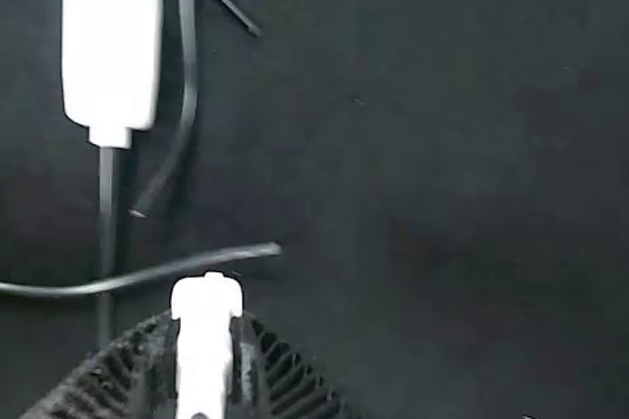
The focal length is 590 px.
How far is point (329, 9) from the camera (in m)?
0.229
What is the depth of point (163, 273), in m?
0.236
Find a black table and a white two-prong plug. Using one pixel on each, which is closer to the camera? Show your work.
Black table: pixel (452, 142), depth: about 23.7 cm
White two-prong plug: pixel (205, 369), depth: about 12.2 cm
Comparison: 12.2 < 23.7
Closer: white two-prong plug
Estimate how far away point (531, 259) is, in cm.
24.4
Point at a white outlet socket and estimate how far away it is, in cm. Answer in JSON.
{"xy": [113, 51], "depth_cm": 21.0}
